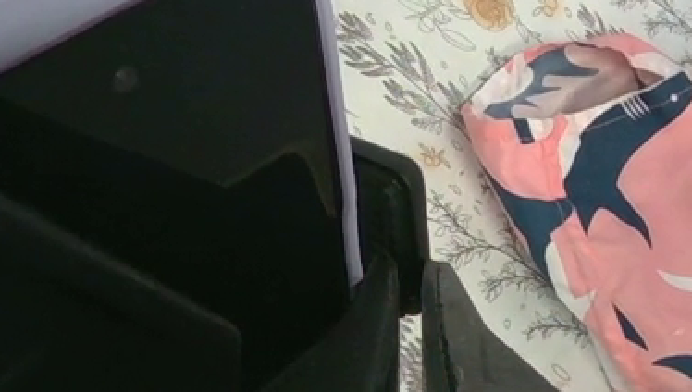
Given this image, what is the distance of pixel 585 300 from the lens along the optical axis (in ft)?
1.196

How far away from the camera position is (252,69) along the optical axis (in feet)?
0.310

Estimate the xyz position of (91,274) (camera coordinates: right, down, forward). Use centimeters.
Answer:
(-2.3, 0.7, 7.5)

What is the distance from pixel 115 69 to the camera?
8.0cm

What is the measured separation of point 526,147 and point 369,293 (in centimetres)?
25.8

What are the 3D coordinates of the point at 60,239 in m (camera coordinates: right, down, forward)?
(-0.024, 0.004, 0.071)

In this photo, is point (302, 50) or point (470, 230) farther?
point (470, 230)

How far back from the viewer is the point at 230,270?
11.1 cm

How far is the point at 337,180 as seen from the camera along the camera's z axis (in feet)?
0.390

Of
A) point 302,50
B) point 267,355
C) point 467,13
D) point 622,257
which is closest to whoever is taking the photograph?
point 302,50

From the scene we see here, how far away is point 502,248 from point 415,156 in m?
0.063

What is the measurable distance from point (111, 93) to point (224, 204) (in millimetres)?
26

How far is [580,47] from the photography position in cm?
43.7

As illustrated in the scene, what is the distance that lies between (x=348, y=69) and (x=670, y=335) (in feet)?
0.652

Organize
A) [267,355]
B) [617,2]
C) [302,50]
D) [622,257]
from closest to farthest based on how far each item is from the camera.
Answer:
[302,50]
[267,355]
[622,257]
[617,2]

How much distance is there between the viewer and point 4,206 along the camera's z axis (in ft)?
0.210

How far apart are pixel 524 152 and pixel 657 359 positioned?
112mm

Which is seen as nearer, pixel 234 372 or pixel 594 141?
pixel 234 372

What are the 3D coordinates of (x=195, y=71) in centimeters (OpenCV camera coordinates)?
(-1.6, -1.4, 8.8)

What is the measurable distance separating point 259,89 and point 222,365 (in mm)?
34

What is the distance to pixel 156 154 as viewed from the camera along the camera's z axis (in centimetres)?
8.9

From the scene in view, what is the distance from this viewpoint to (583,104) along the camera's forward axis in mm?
428

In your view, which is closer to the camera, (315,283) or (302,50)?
(302,50)
